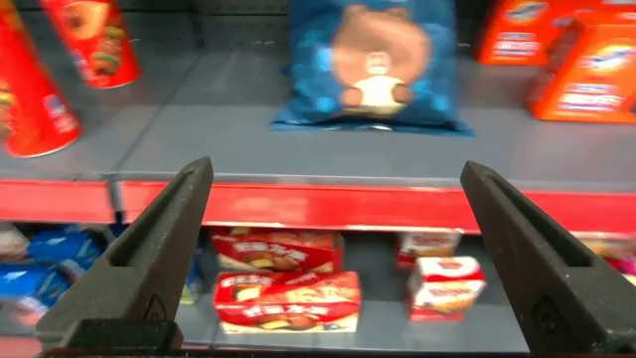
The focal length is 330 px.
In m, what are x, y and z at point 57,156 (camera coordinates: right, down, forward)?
(-0.258, -0.022, 0.324)

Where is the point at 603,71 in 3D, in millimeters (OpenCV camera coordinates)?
(287, -108, 325)

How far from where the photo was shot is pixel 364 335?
598 mm

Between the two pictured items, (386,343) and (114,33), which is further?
(386,343)

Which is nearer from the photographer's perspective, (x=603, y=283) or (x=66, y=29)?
(x=603, y=283)

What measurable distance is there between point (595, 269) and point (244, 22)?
52.2cm

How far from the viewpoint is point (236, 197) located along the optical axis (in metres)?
0.296

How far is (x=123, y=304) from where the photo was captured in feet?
0.219

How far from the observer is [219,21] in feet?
1.626

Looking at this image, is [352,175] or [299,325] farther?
[299,325]

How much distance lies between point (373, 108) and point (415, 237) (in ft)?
1.276

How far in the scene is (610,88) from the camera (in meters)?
0.335

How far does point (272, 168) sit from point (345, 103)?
0.324 feet

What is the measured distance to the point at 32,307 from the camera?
21.96 inches

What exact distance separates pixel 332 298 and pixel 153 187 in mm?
356

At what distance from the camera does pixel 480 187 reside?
4.38 inches

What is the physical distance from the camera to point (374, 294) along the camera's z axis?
0.653 metres
